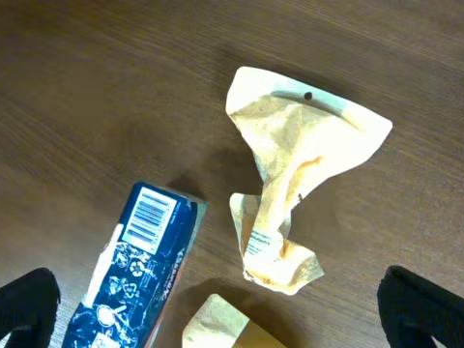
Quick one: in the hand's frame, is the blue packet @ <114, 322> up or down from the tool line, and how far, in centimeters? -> Down 13.8 centimeters.
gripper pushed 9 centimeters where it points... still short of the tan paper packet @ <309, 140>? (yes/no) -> Yes.
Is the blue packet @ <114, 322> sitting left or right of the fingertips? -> Left.
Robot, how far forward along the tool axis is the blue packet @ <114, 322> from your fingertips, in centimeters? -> 9.7 centimeters.
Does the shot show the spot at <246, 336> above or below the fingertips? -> Below.
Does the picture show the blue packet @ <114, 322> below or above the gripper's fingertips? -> Below.
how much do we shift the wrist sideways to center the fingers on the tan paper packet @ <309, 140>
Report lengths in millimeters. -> Right 70 millimeters.
